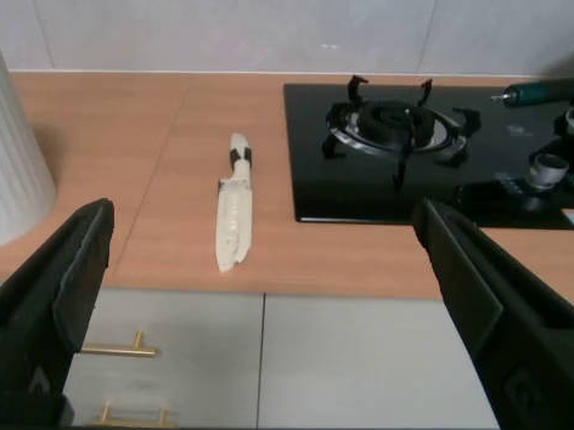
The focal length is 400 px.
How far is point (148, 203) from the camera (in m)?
0.48
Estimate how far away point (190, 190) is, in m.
0.50
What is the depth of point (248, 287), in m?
0.41
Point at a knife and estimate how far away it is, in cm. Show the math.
Position in the image: (234, 193)
Endpoints: (218, 202), (251, 202)
Size in the image = 251 - 218 = 33 px
Real size ~ 3.8 cm
Depth = focal length * real size / size in the image = 400 * 3.8 / 33 = 46.1 cm
